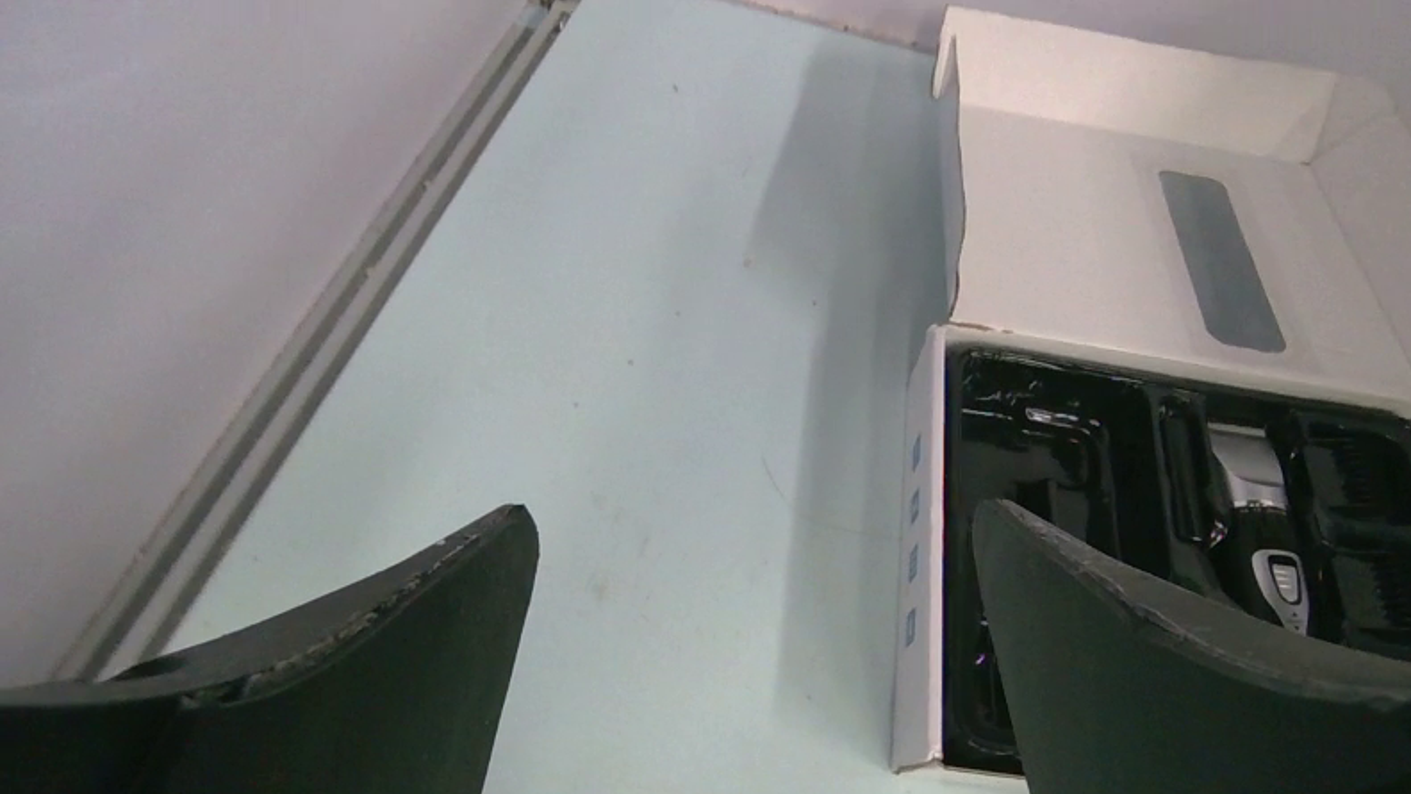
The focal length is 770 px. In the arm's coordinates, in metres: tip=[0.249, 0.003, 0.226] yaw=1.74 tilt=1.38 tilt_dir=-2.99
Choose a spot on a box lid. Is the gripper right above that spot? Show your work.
Box lid: at (1210, 229)
Spot straight below the gripper: (713, 712)
Offset right in the image ≈ 0.290 m
Offset up in the image ≈ 0.273 m
Image right, in the arm's axes = (cos(yaw), sin(yaw)) = (cos(1.74), sin(1.74)) = (-0.168, 0.986)
Image up, in the arm's axes = (-sin(yaw), cos(yaw)) = (-0.986, -0.168)
Move = offset right * image right + offset up * image up = 0.290 * (-0.168, 0.986) + 0.273 * (-0.986, -0.168) = (-0.318, 0.240) m
New position = tip + move = (0.249, 0.003) + (-0.318, 0.240) = (-0.069, 0.243) m
Length of the move = sqrt((-0.318)^2 + 0.240^2) = 0.398 m
Lined up (within 0.02 m)? 0.398 >= 0.02, so no
